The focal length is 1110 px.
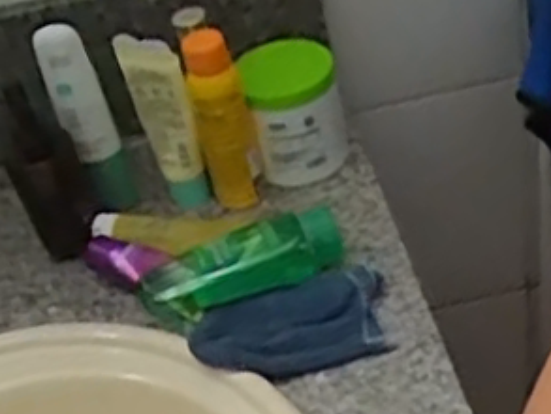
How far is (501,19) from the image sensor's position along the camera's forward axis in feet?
3.573

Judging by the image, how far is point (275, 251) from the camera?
0.856 m

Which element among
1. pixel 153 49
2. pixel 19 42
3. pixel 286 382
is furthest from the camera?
pixel 19 42

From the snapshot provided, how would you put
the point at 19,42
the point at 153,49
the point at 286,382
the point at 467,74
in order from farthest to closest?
the point at 467,74, the point at 19,42, the point at 153,49, the point at 286,382

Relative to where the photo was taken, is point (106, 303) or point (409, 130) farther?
point (409, 130)

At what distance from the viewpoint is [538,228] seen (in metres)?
1.223

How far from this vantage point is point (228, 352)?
799 mm

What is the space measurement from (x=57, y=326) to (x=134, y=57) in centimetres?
22.2

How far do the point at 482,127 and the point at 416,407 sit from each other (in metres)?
0.470

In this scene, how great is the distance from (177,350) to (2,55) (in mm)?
349

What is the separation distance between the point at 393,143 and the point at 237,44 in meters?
0.200

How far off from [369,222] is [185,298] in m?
0.174

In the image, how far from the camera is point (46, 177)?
0.902m

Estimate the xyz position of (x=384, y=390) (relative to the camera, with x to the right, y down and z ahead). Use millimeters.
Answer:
(77, 130, 775)

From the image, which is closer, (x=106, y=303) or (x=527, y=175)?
(x=106, y=303)

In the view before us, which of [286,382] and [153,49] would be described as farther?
[153,49]

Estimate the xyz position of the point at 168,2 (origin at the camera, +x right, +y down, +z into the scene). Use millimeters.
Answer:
(-100, -191, 1052)

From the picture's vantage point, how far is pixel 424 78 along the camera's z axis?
1101mm

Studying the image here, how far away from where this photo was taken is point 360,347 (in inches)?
31.62

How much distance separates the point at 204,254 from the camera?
0.848m

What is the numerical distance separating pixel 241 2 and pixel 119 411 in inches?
15.53

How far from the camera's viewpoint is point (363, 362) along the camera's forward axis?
2.609 ft

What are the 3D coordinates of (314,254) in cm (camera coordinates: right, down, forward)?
(3.1, 3.7, 85.8)
